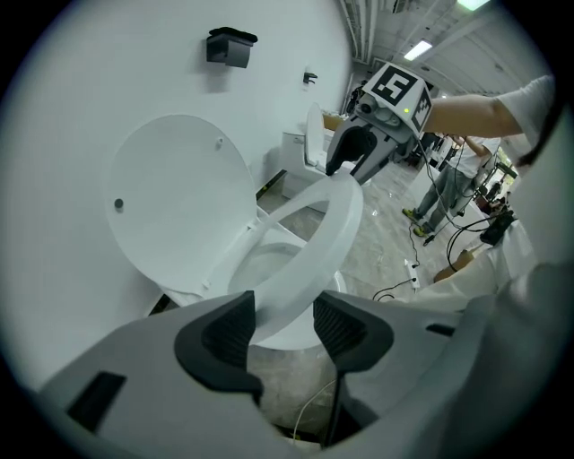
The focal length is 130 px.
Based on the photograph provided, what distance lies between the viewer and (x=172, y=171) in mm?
207

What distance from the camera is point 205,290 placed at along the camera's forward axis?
330 millimetres

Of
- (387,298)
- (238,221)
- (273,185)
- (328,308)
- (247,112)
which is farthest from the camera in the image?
(273,185)

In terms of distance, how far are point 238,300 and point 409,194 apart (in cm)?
305.7

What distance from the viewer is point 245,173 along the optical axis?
0.381 metres

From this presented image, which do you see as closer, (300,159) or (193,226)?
(193,226)

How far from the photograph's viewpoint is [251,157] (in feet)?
2.907

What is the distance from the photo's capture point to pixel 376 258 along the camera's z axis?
1.025 meters

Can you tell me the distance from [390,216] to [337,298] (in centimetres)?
187.2

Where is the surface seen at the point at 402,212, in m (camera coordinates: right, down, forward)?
(1.633, -0.209, 1.559)

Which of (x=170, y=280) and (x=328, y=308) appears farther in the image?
(x=170, y=280)

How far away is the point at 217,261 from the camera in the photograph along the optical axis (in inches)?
14.69

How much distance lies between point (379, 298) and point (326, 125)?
2501mm

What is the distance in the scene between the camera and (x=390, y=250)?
3.625 ft

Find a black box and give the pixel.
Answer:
(228,47)

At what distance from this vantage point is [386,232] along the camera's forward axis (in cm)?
124.6

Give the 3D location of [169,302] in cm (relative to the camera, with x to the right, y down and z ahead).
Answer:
(-70.4, 45.7, 60.0)

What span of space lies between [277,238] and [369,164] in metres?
0.380
